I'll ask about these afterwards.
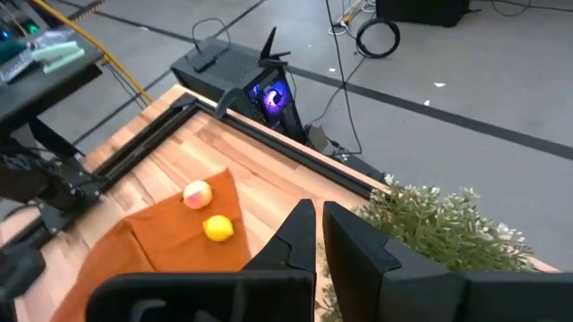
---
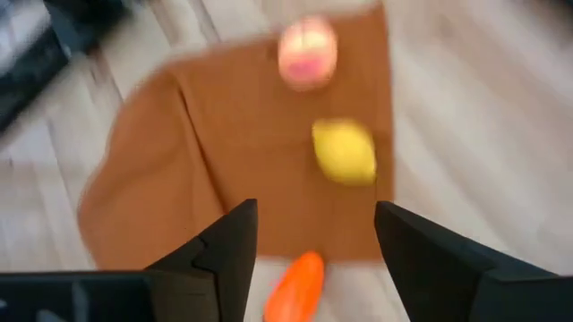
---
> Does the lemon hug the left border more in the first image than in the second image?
yes
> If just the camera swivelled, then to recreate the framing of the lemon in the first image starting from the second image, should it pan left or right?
right
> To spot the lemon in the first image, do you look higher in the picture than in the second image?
no
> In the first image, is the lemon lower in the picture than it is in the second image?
yes
